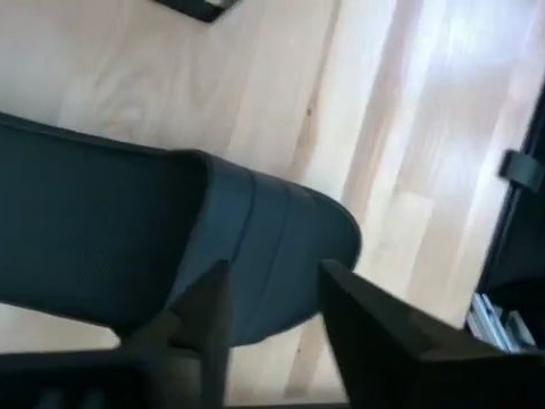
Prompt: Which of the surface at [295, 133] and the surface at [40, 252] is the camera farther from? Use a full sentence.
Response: Of the surface at [295, 133] and the surface at [40, 252], the one with the larger depth is the surface at [295, 133].

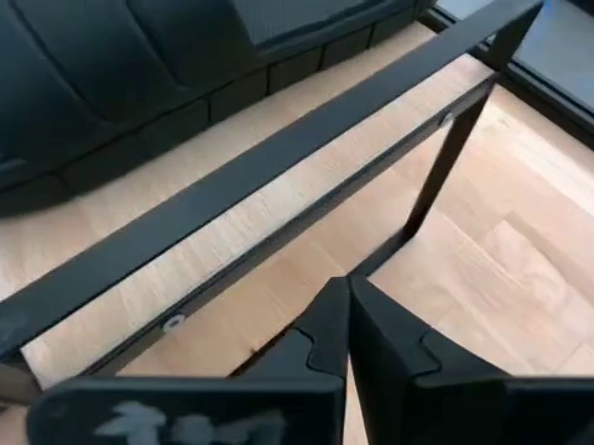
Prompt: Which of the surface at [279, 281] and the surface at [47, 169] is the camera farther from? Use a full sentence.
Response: Of the surface at [279, 281] and the surface at [47, 169], the one with the larger depth is the surface at [279, 281].

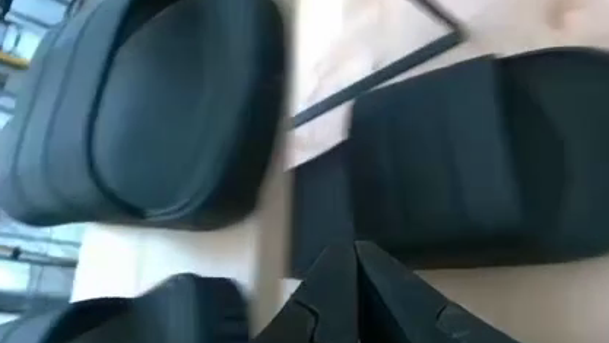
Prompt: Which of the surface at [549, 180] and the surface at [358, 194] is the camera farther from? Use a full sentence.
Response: Of the surface at [549, 180] and the surface at [358, 194], the one with the larger depth is the surface at [358, 194].

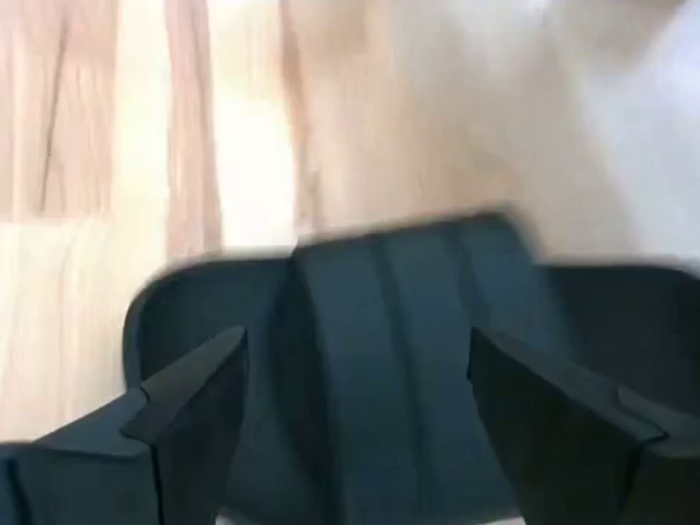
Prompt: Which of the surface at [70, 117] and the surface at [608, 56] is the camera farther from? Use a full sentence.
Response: Of the surface at [70, 117] and the surface at [608, 56], the one with the larger depth is the surface at [608, 56].

